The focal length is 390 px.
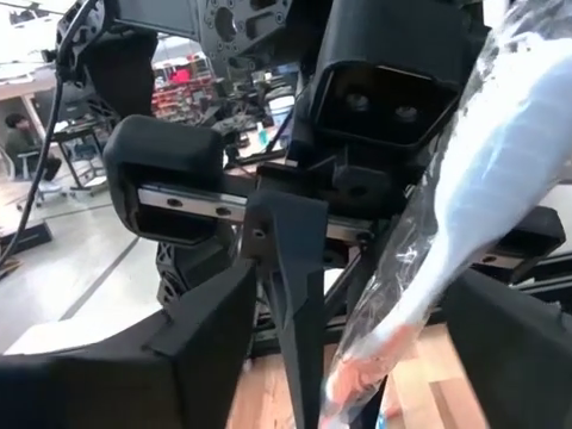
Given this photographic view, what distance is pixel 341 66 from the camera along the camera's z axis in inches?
4.81

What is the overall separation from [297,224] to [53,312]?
3240mm

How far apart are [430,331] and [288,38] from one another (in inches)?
16.28

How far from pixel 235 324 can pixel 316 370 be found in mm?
49

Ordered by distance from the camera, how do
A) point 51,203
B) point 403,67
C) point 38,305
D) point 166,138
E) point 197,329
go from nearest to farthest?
point 197,329, point 403,67, point 166,138, point 38,305, point 51,203

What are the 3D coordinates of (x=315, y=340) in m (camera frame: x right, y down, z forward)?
(0.010, 0.041, 0.126)

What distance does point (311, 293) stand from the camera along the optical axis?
0.428 feet

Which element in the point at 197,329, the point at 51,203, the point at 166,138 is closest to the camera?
the point at 197,329

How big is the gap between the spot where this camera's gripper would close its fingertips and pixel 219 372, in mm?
45

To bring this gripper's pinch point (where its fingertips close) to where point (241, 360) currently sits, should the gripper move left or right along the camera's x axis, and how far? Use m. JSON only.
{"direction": "left", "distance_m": 0.029}

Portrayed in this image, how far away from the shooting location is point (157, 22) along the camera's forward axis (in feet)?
0.961

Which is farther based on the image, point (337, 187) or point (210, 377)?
point (337, 187)

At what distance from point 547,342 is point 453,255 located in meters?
0.021

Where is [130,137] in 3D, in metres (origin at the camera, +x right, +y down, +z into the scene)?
(-0.056, -0.028, 0.143)

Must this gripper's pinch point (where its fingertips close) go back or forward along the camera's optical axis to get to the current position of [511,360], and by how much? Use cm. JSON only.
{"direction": "back", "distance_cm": 3.7}

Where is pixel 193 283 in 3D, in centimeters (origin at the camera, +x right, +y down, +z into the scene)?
(-11.1, 8.3, 47.6)

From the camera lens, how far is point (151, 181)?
5.93 inches

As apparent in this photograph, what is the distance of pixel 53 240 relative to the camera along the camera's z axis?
4.451m

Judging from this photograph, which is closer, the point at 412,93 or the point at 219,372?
the point at 219,372

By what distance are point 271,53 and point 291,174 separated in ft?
0.292

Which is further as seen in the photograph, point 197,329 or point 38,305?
point 38,305

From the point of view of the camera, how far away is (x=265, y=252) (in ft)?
0.479

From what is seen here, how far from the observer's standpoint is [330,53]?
126mm

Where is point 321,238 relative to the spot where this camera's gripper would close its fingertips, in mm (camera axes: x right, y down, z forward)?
(-6, -11, 29)

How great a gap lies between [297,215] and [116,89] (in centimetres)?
34.1

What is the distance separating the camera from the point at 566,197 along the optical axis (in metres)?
2.475

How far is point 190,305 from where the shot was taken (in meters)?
0.079
